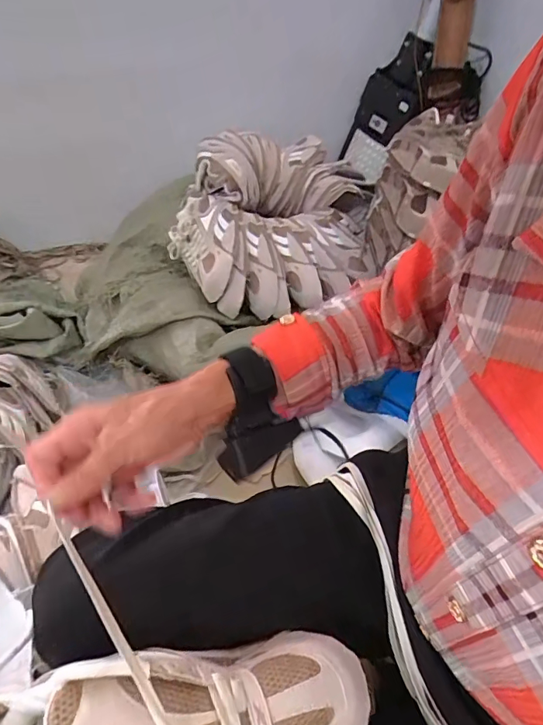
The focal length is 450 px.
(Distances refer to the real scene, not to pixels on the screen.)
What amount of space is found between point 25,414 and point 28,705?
0.615m

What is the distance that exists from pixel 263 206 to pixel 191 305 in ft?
0.938

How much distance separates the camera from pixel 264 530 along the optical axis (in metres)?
0.426

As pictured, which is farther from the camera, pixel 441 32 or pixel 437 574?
pixel 441 32

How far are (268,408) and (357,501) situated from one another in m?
0.132

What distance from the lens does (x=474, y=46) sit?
1.086 metres

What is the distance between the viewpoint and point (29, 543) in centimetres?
51.3

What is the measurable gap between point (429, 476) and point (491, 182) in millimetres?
156

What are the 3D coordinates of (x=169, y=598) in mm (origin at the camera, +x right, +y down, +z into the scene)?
(-89, 205, 389)

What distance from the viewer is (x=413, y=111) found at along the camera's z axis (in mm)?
1184

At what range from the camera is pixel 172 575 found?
1.282ft

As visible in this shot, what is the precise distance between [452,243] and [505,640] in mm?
211

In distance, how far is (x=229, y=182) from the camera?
866 mm

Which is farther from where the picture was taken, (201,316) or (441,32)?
(441,32)

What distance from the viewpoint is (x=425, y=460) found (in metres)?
0.245

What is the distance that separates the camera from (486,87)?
3.689 ft

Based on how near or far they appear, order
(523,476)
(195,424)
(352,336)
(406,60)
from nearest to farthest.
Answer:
(523,476)
(195,424)
(352,336)
(406,60)

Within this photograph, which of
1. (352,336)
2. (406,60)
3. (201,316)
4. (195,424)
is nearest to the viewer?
(195,424)

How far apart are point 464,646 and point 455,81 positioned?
124.4cm

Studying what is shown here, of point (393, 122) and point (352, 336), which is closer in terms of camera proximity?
point (352, 336)

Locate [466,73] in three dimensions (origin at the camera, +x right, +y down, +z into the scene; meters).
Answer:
(0.478, -0.708, 1.096)

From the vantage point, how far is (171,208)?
108.4 centimetres

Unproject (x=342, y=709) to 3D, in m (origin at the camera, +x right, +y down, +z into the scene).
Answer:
(0.047, 0.228, 0.294)
